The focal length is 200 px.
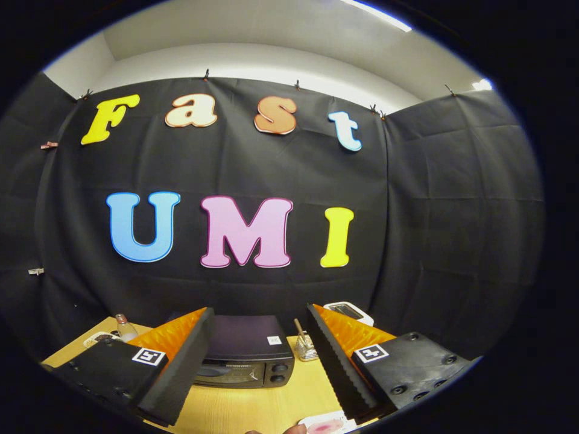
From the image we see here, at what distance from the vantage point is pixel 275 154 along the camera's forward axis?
2.623 ft

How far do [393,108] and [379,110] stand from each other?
246 millimetres

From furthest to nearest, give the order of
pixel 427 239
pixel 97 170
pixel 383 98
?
pixel 383 98
pixel 427 239
pixel 97 170

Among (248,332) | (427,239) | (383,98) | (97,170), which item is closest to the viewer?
(248,332)

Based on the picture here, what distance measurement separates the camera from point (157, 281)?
24.98 inches

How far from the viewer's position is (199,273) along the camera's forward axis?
2.278 feet

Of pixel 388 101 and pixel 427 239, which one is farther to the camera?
pixel 388 101

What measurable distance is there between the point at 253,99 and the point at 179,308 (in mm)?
1127

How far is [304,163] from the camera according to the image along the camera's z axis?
84.5cm

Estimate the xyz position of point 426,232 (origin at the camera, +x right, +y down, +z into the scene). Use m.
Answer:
(0.701, 0.081, 0.824)

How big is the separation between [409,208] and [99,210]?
149.0 cm

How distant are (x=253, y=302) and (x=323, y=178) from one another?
69.8cm

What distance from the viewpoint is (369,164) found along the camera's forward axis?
98.4 cm

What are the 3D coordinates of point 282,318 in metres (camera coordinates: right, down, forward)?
(-0.017, 0.529, 0.791)

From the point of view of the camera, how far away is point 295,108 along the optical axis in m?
0.828

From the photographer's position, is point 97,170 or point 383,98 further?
point 383,98

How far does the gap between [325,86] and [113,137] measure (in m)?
1.214

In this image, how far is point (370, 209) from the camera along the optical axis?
964 millimetres

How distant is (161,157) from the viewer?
0.650 m

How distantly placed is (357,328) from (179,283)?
0.777 meters

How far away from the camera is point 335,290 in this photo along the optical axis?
2.897ft

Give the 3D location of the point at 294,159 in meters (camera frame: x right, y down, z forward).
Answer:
(0.028, -0.287, 0.829)

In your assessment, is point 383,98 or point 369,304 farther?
point 383,98
